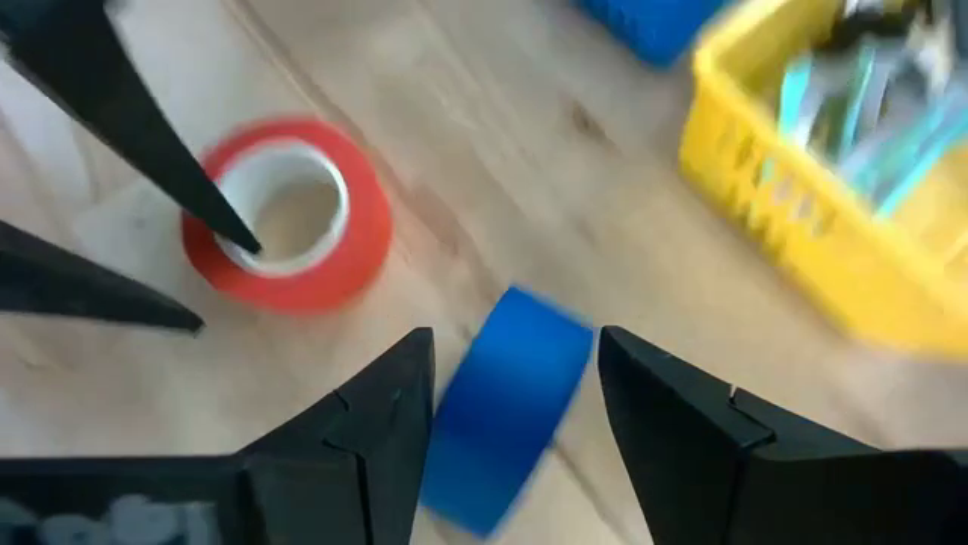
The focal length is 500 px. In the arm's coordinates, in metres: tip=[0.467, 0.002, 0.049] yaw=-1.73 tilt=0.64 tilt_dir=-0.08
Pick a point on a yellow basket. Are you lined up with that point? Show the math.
Yellow basket: at (879, 271)
Spot straight below the gripper: (524, 374)
Gap right in the image ≈ 0.092 m
Gap up in the image ≈ 0.023 m
Image right, in the arm's axes = (cos(yaw), sin(yaw)) = (cos(-1.73), sin(-1.73)) = (-0.159, -0.987)
Image up, in the arm's axes = (-sin(yaw), cos(yaw)) = (0.987, -0.159)
Move = gap right × image right + gap up × image up = 0.092 × (-0.159, -0.987) + 0.023 × (0.987, -0.159) = (0.008, -0.094) m
New position = tip + move = (0.467, 0.002) + (0.008, -0.094) = (0.475, -0.092) m
Length of the move = √(0.008² + (-0.094)²) = 0.094 m
Lined up (within 0.02 m)? 0.094 ≥ 0.02, so no
